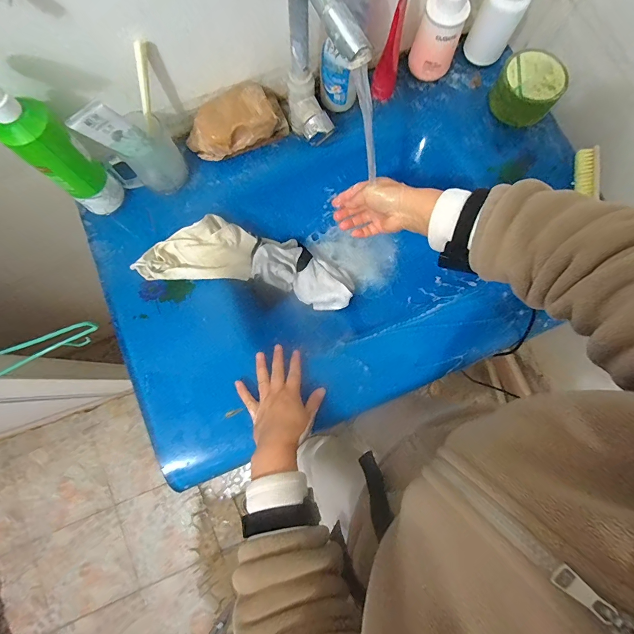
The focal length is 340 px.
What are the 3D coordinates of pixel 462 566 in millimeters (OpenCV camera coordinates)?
(86, 148, 205)

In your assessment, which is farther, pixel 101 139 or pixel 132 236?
pixel 132 236

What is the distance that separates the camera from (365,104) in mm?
364

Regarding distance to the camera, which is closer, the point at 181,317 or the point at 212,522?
the point at 181,317

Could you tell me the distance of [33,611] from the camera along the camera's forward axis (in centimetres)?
110.8

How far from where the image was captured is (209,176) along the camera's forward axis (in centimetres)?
55.7

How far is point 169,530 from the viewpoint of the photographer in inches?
46.14

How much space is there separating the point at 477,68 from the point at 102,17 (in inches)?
21.83

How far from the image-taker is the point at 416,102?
583 millimetres

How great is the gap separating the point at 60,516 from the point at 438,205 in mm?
1518

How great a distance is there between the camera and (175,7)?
1.317ft

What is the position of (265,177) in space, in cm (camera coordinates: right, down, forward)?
(-8.6, -23.3, 57.5)

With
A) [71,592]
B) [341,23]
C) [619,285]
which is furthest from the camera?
[71,592]

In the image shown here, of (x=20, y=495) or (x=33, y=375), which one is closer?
(x=33, y=375)

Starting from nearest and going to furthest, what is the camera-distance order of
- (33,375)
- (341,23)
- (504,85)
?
1. (341,23)
2. (504,85)
3. (33,375)

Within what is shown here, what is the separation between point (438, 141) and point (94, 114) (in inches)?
19.90

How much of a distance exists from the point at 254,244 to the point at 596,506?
0.524 m

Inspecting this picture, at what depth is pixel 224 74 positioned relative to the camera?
49.7 cm

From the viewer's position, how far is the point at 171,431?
1.599 ft

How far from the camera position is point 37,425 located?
1.178m

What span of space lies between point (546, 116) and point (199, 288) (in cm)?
62.3

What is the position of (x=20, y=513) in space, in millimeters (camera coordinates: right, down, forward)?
(-994, 658, 1154)

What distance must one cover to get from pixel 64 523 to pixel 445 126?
159.9cm
